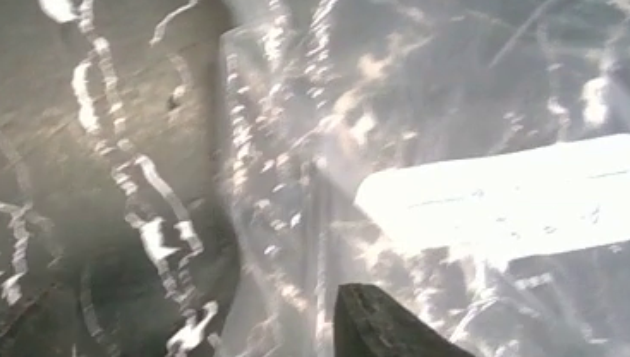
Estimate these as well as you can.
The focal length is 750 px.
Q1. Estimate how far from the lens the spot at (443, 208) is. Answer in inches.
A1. 11.0 in

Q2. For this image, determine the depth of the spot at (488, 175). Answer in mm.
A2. 280 mm

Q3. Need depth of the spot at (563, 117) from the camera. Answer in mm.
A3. 324 mm

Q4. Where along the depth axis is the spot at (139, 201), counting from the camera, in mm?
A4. 280 mm

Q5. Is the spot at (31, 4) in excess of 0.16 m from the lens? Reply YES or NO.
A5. YES

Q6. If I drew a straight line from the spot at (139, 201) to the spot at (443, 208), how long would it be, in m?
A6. 0.114 m

